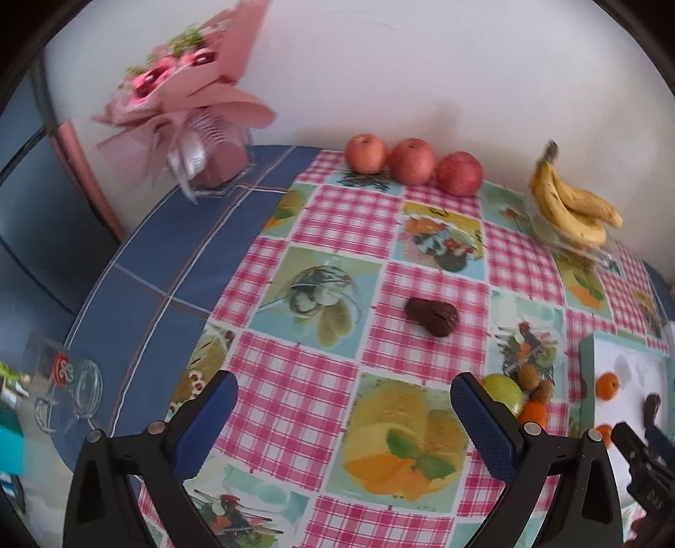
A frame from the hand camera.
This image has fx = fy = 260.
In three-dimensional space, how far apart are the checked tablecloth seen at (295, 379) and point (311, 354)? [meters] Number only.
0.029

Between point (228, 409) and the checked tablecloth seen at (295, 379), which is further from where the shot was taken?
checked tablecloth seen at (295, 379)

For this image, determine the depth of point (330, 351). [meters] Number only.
0.242

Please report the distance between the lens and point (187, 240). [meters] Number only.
0.334

